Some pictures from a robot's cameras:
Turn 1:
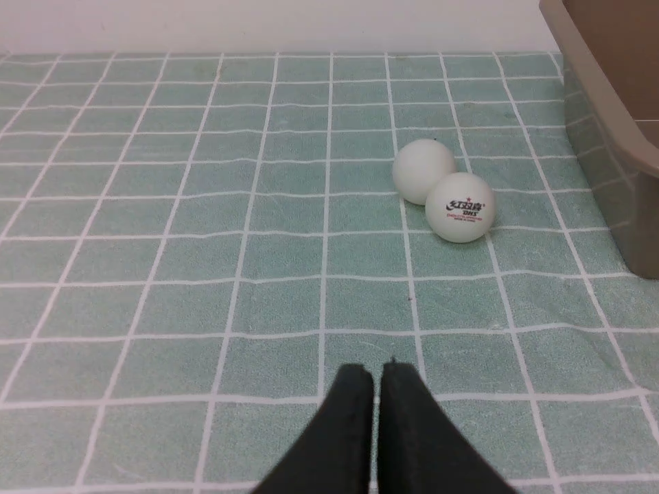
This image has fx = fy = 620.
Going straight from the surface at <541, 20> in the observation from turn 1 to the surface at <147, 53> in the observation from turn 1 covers 34.2 cm.
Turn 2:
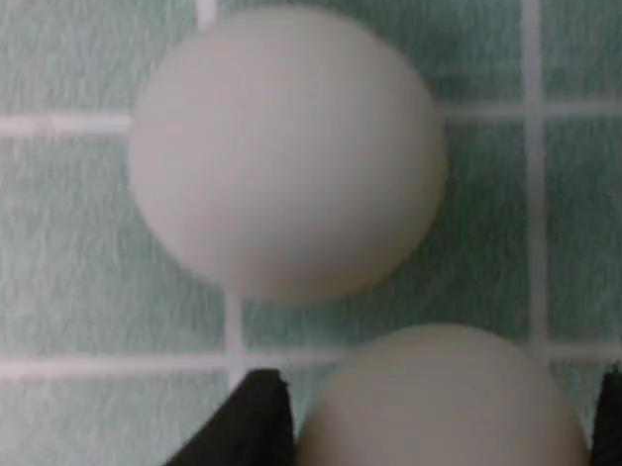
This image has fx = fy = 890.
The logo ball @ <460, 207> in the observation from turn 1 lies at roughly 33.6 cm from the camera.
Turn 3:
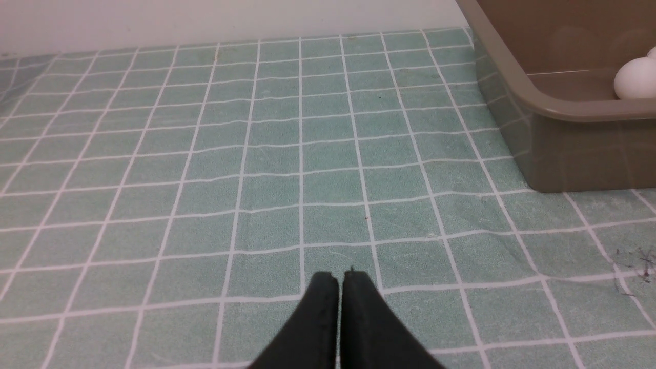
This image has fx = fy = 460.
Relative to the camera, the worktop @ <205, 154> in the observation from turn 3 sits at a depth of 38.4 cm.
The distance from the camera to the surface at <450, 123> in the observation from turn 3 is 40.4 cm.
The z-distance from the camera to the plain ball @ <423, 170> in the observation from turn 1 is 36.7 cm.
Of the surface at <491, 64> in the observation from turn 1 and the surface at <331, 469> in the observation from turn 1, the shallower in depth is the surface at <331, 469> in the observation from turn 1.
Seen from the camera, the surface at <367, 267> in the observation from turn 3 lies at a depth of 29.0 cm.
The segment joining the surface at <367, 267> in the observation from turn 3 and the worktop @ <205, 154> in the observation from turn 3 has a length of 17.7 cm.
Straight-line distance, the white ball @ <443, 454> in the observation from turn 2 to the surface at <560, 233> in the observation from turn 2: 5.1 cm.
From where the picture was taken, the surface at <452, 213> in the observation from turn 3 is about 32.1 cm away.
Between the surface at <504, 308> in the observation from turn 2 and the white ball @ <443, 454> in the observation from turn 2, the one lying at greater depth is the surface at <504, 308> in the observation from turn 2.
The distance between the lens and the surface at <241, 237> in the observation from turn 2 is 11.5 cm.
